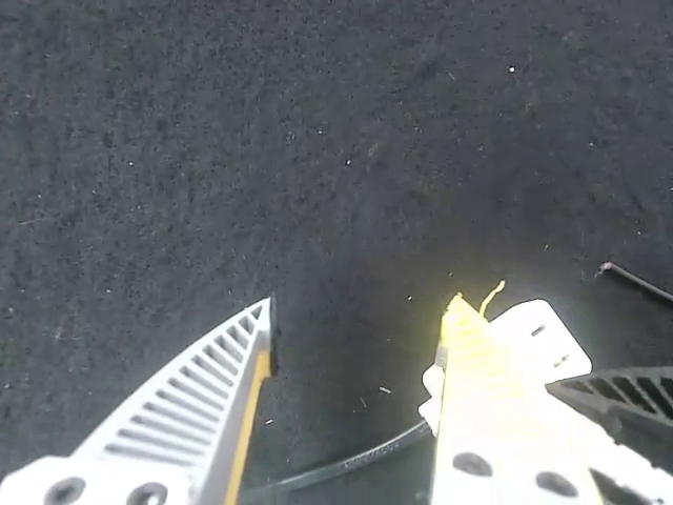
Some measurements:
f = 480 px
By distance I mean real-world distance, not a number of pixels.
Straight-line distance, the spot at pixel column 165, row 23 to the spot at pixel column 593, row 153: 191 millimeters.
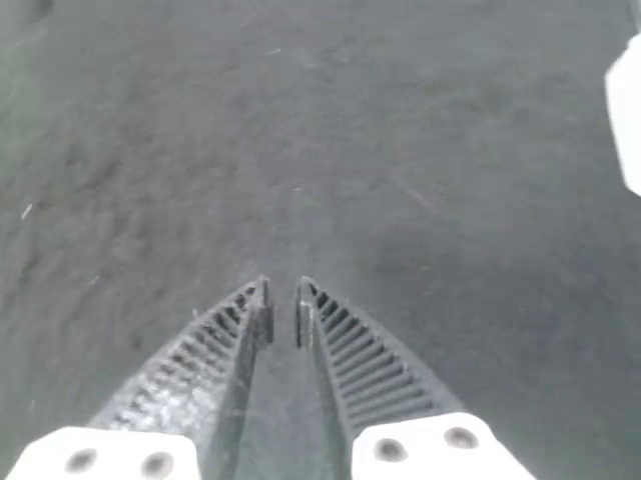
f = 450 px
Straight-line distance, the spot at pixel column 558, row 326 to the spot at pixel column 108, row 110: 199 millimeters.
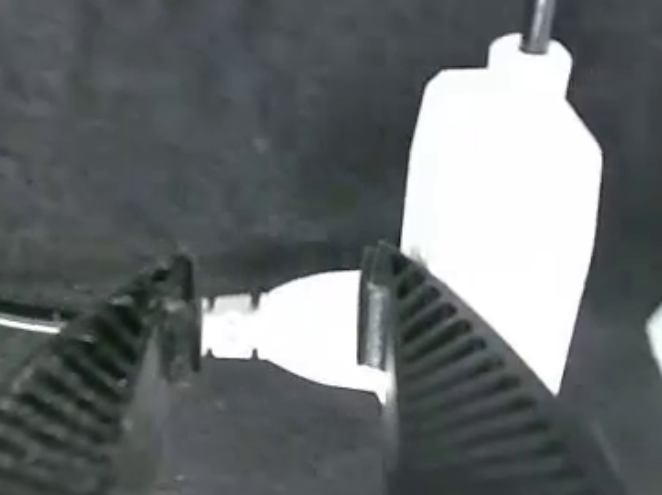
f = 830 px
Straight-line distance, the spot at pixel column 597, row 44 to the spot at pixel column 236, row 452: 104 millimeters.
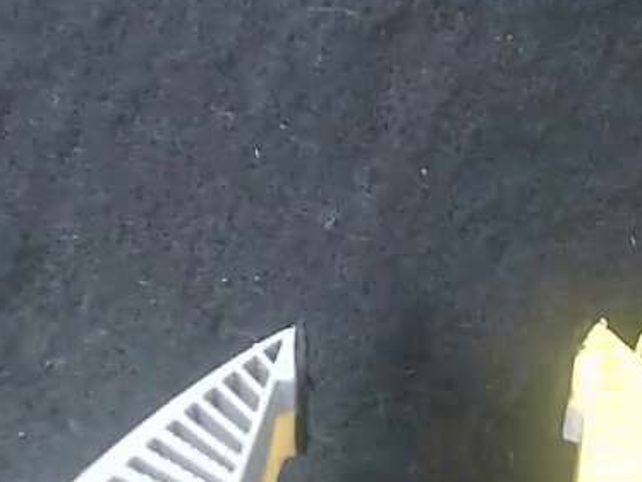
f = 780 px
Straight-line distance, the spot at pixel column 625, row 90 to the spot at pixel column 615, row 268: 36 millimeters.
